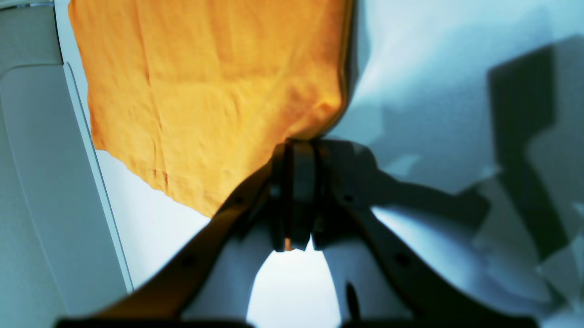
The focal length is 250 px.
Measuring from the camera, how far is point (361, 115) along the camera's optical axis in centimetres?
8.9

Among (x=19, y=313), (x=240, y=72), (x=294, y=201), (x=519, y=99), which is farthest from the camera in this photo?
(x=19, y=313)

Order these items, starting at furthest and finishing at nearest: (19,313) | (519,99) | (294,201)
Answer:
(19,313)
(294,201)
(519,99)

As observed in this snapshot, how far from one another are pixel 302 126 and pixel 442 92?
0.179 feet

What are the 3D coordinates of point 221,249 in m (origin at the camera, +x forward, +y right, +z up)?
(0.063, -0.019, -0.021)

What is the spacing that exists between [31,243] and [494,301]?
57.9 cm

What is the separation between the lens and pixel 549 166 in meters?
0.07

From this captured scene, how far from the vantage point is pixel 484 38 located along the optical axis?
0.06 metres

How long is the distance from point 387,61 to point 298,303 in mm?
142

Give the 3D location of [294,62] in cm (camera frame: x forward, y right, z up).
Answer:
(10.2, -0.1, 4.3)

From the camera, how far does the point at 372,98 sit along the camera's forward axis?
0.09 m

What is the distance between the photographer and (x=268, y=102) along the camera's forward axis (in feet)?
0.39

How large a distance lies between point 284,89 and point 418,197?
0.07 metres

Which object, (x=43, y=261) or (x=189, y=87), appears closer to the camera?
(x=189, y=87)

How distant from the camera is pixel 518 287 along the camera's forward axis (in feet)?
0.26

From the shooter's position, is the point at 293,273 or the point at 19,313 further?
the point at 19,313

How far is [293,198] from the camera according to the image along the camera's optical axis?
0.09 m

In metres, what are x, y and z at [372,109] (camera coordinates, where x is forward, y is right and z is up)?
(0.086, 0.026, 0.020)

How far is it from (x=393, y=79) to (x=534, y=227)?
6.1 cm

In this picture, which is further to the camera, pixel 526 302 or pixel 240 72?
pixel 240 72

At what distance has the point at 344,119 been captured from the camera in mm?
93

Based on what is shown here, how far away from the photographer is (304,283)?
0.465 feet

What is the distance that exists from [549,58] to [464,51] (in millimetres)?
18
